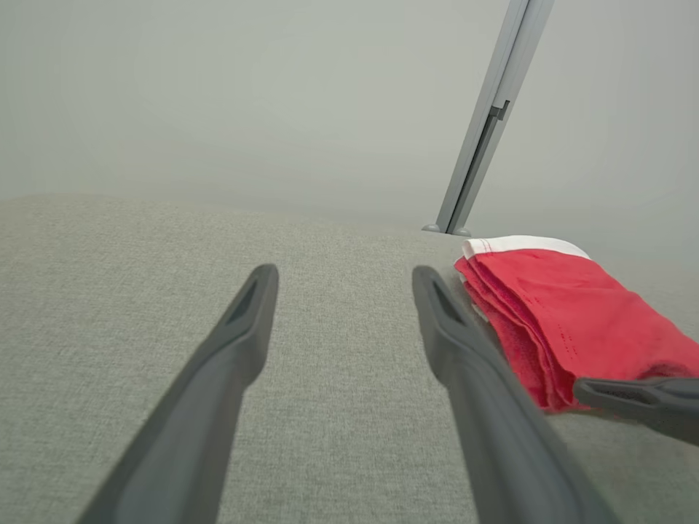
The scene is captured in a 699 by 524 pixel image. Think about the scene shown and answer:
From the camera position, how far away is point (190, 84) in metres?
0.596

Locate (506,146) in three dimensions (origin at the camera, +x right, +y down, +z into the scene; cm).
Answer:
(30.2, -22.2, 66.9)

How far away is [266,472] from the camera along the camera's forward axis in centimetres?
17.6

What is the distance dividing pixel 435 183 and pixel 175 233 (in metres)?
0.514

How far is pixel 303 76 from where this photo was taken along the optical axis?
0.594 m

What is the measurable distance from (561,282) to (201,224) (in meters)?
0.338

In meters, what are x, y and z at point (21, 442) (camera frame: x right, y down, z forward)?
(-0.160, 0.088, 0.170)

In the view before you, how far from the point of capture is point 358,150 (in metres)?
0.665

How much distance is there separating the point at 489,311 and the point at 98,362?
0.264 m

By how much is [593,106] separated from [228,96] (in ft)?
2.170

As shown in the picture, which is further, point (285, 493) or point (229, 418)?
point (285, 493)

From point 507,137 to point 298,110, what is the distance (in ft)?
1.292

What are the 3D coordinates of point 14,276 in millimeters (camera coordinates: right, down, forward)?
(-252, 11, 262)

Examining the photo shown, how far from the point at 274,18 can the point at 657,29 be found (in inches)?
25.30

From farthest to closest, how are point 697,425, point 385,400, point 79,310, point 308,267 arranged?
point 308,267
point 79,310
point 385,400
point 697,425

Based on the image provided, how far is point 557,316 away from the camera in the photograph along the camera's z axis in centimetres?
23.6

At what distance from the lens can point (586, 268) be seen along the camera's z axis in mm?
301

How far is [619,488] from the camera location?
0.637 feet

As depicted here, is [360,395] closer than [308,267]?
Yes

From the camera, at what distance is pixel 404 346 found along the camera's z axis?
0.843 feet

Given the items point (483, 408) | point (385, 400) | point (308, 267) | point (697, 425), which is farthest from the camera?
point (308, 267)

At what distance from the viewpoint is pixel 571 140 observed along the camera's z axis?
661 mm

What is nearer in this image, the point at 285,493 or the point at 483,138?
the point at 285,493
